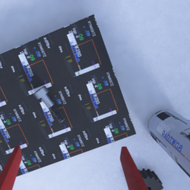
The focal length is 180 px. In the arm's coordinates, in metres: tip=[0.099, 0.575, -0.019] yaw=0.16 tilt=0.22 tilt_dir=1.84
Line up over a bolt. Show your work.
Bolt: at (48, 103)
Going straight down, the gripper lands at: (73, 122)
Error right in the picture: about -0.032 m
Error up in the picture: about 0.030 m
Picture right, in the arm's axes = (cos(yaw), sin(yaw)) = (cos(0.16), sin(0.16)) = (0.987, 0.159)
Picture up, in the arm's axes = (-sin(yaw), cos(yaw)) = (-0.159, 0.987)
Move = error right * picture right + error up * picture up = -0.032 * (0.987, 0.159) + 0.030 * (-0.159, 0.987) = (-0.036, 0.025) m
Target = tip + move = (0.099, 0.575) + (-0.036, 0.025) = (0.063, 0.600) m
Distance to move = sqrt((-0.036)^2 + 0.025^2) = 0.044 m
Lined up before the move (within 0.02 m)? 0.044 >= 0.02, so no
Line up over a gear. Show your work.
Gear: at (151, 179)
Going straight down, the gripper lands at: (73, 122)
Error right in the picture: about 0.124 m
Error up in the picture: about -0.099 m
Picture right, in the arm's axes = (cos(yaw), sin(yaw)) = (cos(0.16), sin(0.16)) = (0.987, 0.159)
Picture up, in the arm's axes = (-sin(yaw), cos(yaw)) = (-0.159, 0.987)
Move = error right * picture right + error up * picture up = 0.124 * (0.987, 0.159) + (-0.099) * (-0.159, 0.987) = (0.138, -0.078) m
Target = tip + move = (0.099, 0.575) + (0.138, -0.078) = (0.237, 0.497) m
Distance to move = sqrt(0.138^2 + (-0.078)^2) = 0.159 m
Lined up before the move (within 0.02 m)? 0.159 >= 0.02, so no
